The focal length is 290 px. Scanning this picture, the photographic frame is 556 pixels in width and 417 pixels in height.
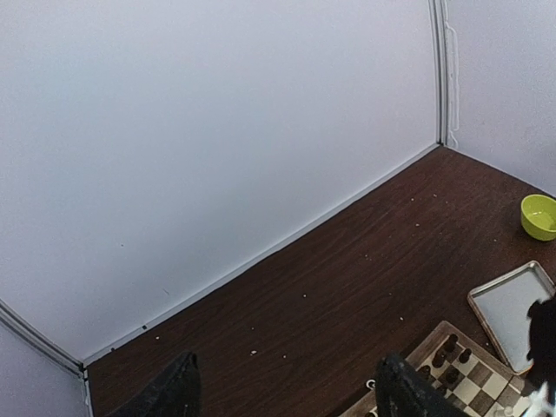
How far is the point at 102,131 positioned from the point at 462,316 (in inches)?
25.22

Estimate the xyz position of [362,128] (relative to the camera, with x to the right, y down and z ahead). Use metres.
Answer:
(0.178, -0.207, 0.643)

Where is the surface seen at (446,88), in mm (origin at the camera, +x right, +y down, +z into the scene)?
(467, -376, 710)

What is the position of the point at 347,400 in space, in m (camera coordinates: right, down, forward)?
(0.089, 0.264, 0.358)

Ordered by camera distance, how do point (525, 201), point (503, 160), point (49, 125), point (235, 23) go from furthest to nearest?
point (503, 160) > point (525, 201) > point (235, 23) > point (49, 125)

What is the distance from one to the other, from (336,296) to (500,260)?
0.328 meters

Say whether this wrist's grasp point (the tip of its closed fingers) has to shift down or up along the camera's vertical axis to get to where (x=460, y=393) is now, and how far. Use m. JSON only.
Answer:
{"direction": "down", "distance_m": 0.181}

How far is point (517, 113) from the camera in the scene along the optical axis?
1.843ft

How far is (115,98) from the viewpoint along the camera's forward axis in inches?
14.33

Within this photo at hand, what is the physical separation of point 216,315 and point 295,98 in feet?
1.451

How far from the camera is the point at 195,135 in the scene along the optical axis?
1.513 feet

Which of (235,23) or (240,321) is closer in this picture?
(235,23)

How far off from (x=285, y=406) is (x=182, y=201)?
0.381 m

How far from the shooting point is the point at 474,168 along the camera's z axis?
664 millimetres

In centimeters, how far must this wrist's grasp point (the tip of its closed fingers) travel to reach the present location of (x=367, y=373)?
36.0

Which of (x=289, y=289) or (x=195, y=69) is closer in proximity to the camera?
(x=195, y=69)

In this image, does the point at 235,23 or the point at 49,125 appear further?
the point at 235,23

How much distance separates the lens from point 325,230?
2.102 ft

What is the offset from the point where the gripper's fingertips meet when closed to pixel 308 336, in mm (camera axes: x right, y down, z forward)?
(37, 145, 364)

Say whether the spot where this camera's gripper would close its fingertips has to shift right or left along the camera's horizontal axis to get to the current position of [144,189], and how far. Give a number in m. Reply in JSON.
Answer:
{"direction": "left", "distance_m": 0.239}

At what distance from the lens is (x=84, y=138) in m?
0.363

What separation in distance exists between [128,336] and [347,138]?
2.158ft

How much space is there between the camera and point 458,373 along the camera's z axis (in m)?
0.316

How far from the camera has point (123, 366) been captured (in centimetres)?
47.9

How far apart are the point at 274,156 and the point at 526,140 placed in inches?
25.97

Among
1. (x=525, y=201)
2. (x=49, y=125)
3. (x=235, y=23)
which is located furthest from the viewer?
(x=525, y=201)

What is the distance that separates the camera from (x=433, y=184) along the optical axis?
661 mm
